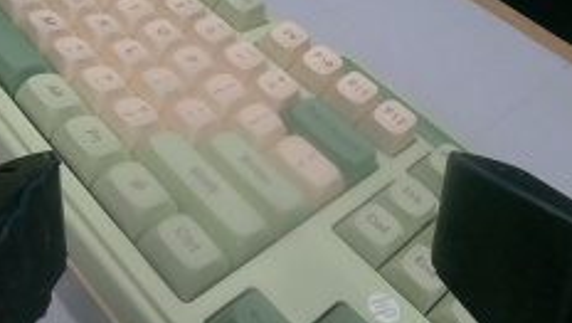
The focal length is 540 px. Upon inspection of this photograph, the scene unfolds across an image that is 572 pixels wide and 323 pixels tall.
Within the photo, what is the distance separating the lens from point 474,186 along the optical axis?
0.308 feet

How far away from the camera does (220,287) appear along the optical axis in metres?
0.150

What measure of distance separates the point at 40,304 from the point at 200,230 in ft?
0.240

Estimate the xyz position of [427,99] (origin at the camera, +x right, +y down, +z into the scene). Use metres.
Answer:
(0.077, -0.034, 0.313)

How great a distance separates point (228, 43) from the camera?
21.8 centimetres

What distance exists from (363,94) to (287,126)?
0.117 ft

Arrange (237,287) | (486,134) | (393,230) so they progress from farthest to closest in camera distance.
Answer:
(486,134) → (393,230) → (237,287)

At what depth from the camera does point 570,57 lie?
0.477 metres

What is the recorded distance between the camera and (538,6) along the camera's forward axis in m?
1.645

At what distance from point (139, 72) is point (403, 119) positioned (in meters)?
0.101

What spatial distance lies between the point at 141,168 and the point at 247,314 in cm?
5.5

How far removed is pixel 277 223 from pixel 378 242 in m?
0.033

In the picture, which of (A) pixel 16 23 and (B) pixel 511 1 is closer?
(A) pixel 16 23

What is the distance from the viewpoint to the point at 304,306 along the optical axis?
0.155 meters

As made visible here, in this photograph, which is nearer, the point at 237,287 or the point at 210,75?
the point at 237,287

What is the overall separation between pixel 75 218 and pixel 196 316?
46mm

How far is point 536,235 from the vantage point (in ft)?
0.269

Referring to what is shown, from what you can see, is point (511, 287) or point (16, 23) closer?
point (511, 287)

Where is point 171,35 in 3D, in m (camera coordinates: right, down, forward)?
(-0.046, -0.050, 0.211)

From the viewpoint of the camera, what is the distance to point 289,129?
0.201m

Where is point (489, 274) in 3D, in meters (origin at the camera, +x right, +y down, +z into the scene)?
(0.032, 0.018, 0.090)

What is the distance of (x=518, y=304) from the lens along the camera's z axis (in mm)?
85

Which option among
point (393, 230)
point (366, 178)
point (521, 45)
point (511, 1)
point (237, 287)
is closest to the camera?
point (237, 287)
